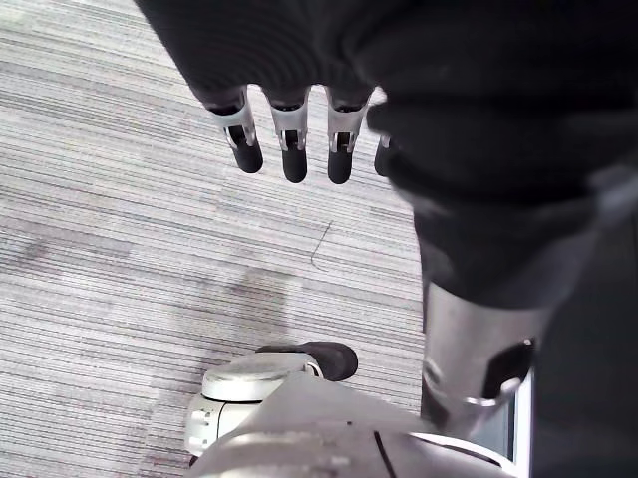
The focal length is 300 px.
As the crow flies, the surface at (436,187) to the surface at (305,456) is 8.9 cm.
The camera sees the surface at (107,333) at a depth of 50.0 cm.
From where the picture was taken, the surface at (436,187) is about 6.3 cm away.
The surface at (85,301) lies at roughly 50.6 cm from the camera.
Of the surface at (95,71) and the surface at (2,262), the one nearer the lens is the surface at (2,262).
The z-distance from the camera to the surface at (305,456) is 9.5 cm.
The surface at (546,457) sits 40.4 cm from the camera.
